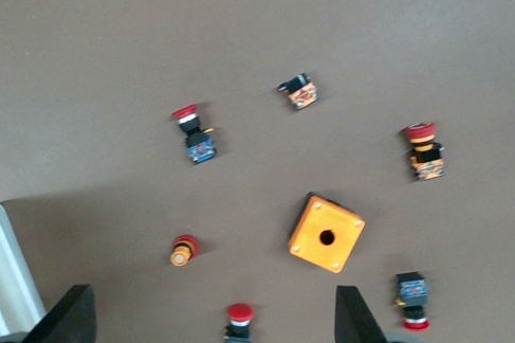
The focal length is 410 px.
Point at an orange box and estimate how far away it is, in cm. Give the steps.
Position in the image: (327, 232)
Opposite edges: (313, 262), (338, 205)
Apparent size = √((338 - 313)² + (262 - 205)²) = 62 px
True size ≈ 8.2 cm
Depth = focal length · true size / apparent size = 410 · 8.2 / 62 = 54.2 cm
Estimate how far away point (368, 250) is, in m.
0.598
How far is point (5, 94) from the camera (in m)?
0.582
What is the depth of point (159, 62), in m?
0.570
